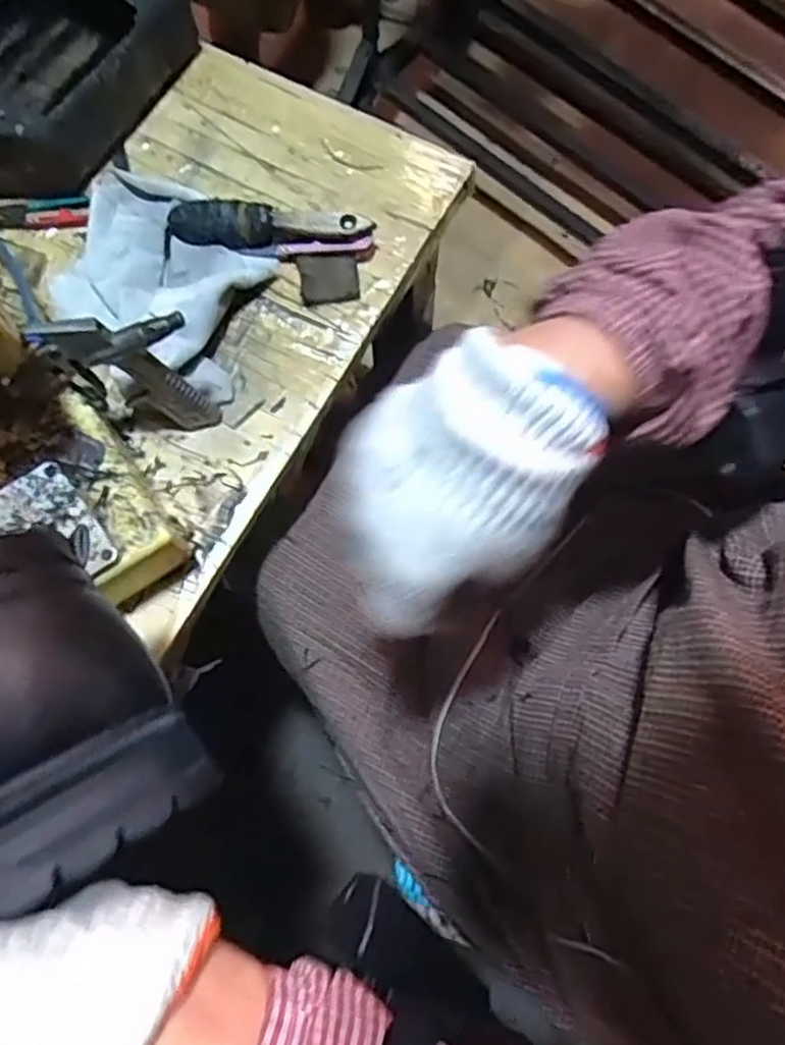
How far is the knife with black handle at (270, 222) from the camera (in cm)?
51.5
